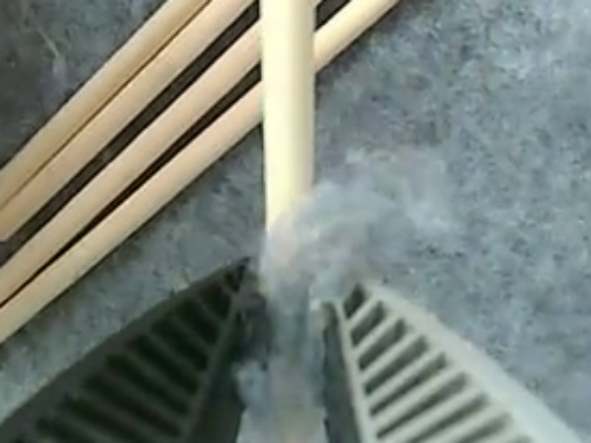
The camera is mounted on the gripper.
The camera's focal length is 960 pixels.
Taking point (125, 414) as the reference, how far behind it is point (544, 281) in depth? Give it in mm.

71

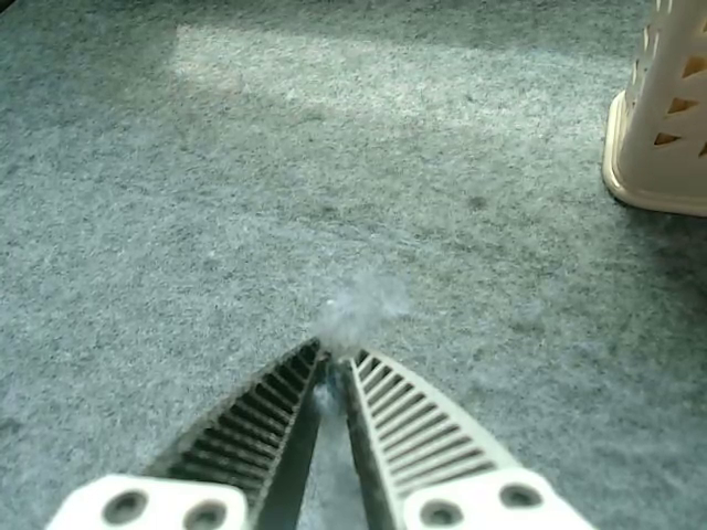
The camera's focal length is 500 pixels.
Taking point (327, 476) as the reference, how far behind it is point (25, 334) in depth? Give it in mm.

57

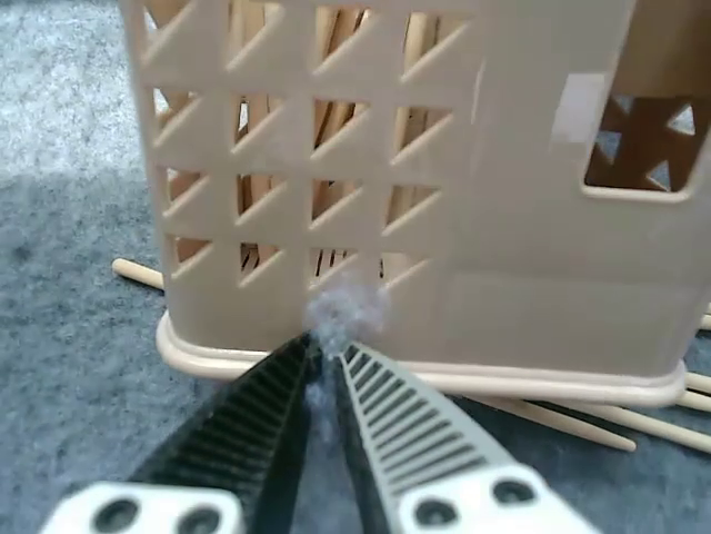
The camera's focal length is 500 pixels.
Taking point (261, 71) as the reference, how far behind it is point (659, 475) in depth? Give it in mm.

36

